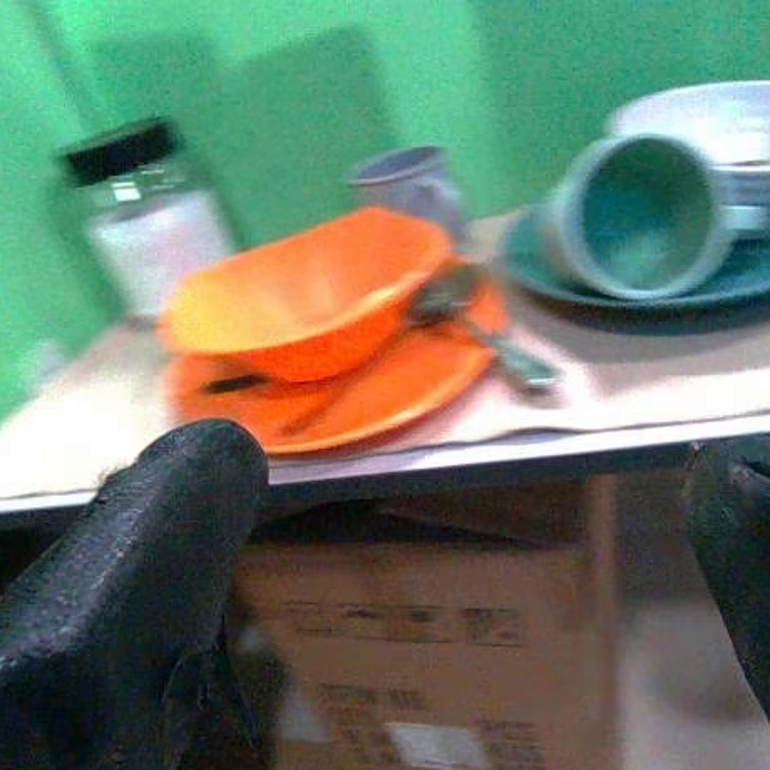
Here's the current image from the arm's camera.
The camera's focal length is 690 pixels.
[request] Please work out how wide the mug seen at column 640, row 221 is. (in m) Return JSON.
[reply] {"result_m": 0.088}
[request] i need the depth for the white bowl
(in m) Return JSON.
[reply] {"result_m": 0.459}
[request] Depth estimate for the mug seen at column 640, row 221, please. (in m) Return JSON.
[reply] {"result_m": 0.383}
